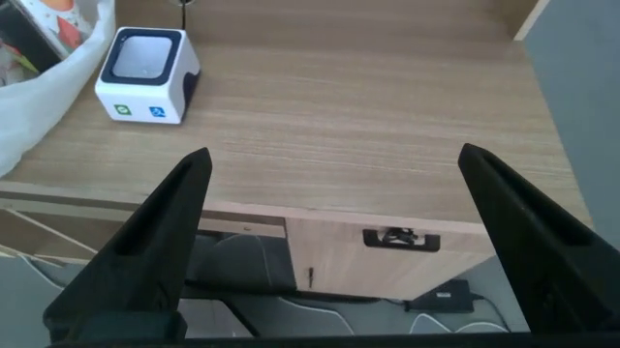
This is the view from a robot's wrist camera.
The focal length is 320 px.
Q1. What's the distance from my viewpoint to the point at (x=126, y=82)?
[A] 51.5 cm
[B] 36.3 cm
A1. [B]

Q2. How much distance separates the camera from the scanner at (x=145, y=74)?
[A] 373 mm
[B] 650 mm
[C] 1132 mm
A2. [A]

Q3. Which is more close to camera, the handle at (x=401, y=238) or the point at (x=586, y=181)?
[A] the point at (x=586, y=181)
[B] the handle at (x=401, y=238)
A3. [B]

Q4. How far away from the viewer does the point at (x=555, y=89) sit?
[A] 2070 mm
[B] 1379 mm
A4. [B]

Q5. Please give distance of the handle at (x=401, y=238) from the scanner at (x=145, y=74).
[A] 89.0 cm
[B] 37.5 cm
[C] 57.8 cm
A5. [B]

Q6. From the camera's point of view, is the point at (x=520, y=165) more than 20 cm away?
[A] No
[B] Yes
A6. [B]

